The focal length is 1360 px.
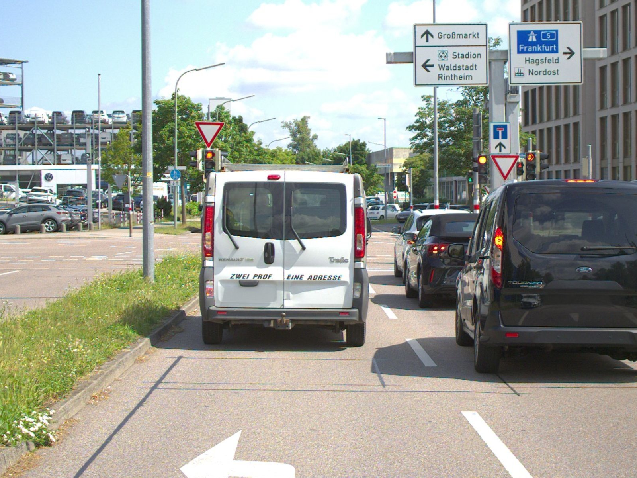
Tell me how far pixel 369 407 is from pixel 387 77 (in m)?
28.2

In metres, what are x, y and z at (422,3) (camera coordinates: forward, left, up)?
(37.64, -2.86, 6.46)

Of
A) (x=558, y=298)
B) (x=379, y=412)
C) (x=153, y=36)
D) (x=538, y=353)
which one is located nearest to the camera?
(x=379, y=412)

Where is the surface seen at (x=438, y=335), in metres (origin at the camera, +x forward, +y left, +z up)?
(17.00, -1.49, -1.20)

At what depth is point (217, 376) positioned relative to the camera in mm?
12683

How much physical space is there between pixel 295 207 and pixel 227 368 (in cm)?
227

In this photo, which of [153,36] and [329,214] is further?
[153,36]

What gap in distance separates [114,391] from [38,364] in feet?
2.33

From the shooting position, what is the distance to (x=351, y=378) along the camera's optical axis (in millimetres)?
12615

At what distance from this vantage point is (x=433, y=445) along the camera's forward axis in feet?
29.7

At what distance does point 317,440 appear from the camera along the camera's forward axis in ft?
30.1

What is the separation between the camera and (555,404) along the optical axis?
11.1 meters

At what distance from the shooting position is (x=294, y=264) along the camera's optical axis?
48.4ft

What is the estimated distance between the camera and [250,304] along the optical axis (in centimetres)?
1476

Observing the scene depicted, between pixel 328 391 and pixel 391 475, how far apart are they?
3668 millimetres

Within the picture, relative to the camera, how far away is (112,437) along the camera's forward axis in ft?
30.0

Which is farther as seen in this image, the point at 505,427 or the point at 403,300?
the point at 403,300

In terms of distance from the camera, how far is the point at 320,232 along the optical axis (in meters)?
17.0

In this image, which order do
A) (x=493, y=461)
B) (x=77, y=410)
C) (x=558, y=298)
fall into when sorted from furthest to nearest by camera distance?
(x=558, y=298) > (x=77, y=410) > (x=493, y=461)

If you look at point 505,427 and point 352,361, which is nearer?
point 505,427

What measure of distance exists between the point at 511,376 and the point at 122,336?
14.0 feet

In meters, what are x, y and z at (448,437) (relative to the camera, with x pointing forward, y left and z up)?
(9.34, -0.89, -1.35)

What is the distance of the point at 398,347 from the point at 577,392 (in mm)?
3775
